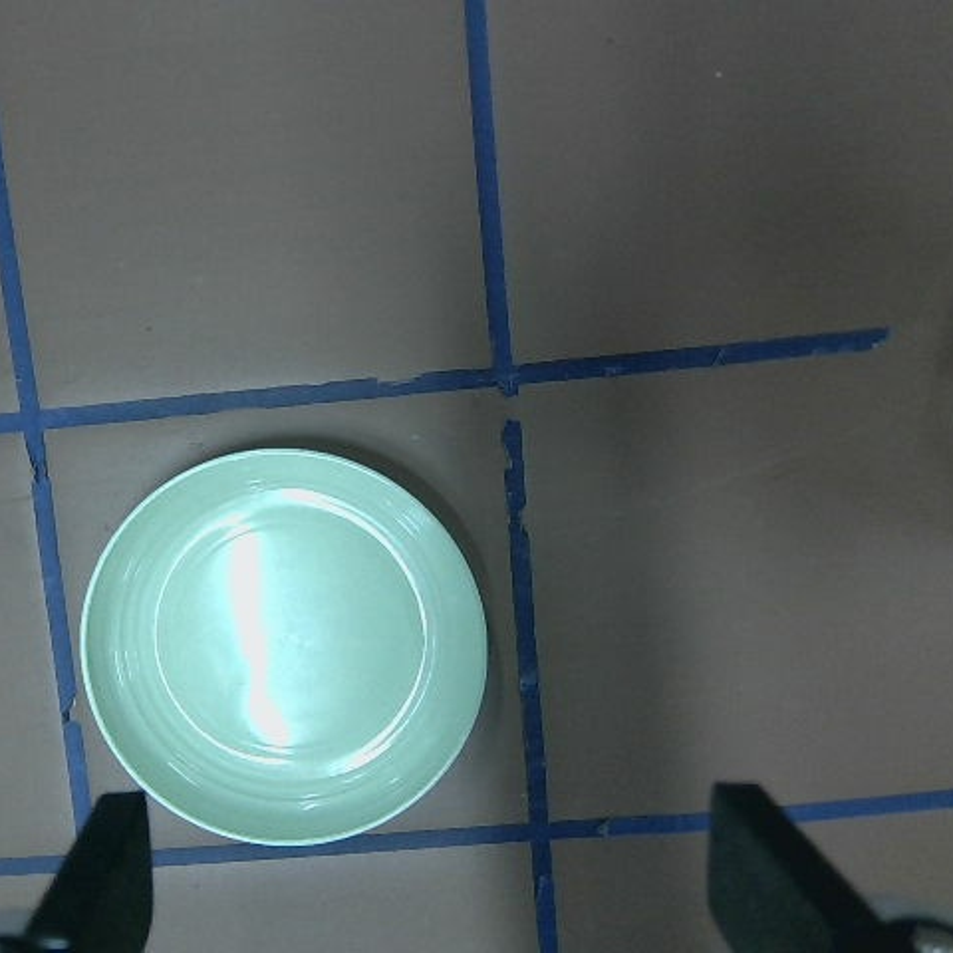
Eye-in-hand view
The sideways correction needed to align the end effector with the plate located at (288, 646) is 4.5 cm left.
Ignoring sideways offset, the plate located at (288, 646) is ahead of the fingertips along the gripper's pointing direction by 31.4 cm.
